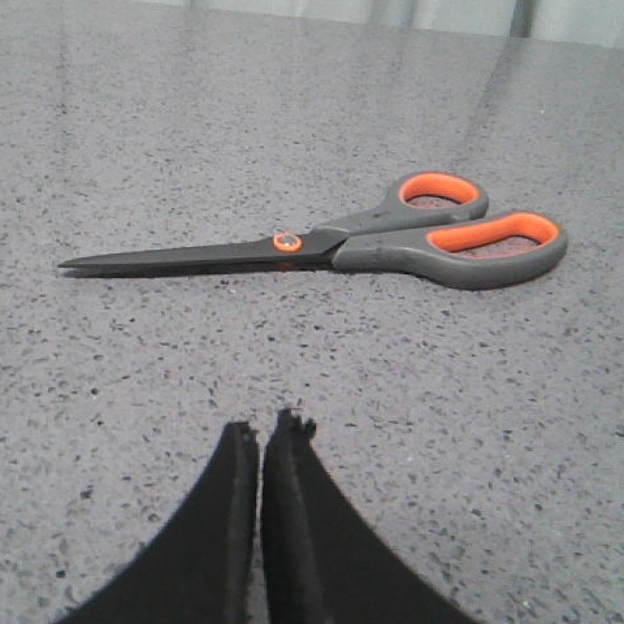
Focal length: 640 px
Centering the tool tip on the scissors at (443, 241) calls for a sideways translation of 7 centimetres to the right.
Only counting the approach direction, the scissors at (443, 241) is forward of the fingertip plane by 15 centimetres.
